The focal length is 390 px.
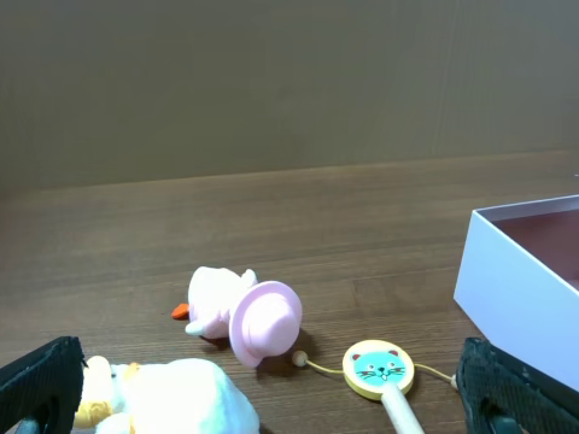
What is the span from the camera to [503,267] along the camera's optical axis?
0.922 feet

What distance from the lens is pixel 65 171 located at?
23.61 inches

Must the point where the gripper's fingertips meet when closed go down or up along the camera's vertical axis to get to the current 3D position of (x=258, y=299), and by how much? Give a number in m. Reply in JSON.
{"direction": "down", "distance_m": 0.026}

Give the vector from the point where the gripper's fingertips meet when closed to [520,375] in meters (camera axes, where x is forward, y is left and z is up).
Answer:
(-0.021, -0.048, 0.004)

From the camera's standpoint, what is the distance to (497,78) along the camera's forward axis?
57.9 cm

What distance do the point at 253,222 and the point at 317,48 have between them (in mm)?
257

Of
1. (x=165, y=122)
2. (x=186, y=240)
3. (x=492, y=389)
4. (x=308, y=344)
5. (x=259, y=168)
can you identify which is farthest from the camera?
(x=259, y=168)

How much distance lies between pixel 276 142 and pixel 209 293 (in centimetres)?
34.0

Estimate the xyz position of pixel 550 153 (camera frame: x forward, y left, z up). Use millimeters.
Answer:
(626, -409, 99)

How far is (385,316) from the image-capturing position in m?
0.34

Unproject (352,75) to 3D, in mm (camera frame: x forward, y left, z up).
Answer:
(561, -89, 202)

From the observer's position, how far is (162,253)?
0.44 m

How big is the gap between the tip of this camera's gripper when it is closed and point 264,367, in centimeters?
22.1

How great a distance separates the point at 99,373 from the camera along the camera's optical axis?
0.801 ft

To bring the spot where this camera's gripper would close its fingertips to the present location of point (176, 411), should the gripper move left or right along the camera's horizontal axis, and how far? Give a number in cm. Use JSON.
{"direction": "left", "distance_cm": 5.4}

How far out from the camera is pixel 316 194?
0.55 metres

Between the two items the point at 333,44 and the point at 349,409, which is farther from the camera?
the point at 333,44

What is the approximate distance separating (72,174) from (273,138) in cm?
32.2

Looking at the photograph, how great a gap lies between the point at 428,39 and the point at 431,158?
17.9 cm

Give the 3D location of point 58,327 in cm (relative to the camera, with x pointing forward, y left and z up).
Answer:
(34.6, 21.1, -10.1)

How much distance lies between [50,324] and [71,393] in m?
0.32

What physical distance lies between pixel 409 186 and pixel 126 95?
42.2 cm

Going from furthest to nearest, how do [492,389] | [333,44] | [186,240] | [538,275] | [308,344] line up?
[333,44]
[186,240]
[308,344]
[538,275]
[492,389]

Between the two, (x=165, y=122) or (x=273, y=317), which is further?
(x=165, y=122)

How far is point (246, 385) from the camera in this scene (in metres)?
0.29

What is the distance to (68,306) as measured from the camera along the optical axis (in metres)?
0.37

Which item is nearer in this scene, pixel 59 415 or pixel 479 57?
pixel 59 415
